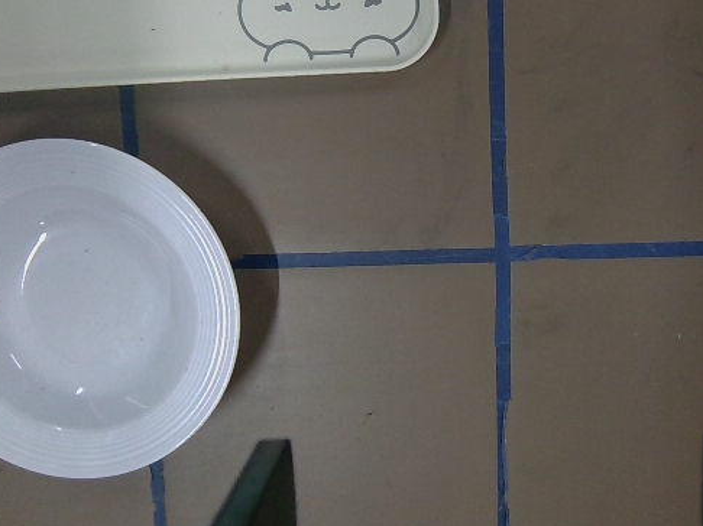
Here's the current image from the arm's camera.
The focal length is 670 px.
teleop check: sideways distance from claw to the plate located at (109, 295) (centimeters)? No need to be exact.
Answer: Just about 24 cm to the left.
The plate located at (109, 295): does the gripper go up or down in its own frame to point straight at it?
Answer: It's down.
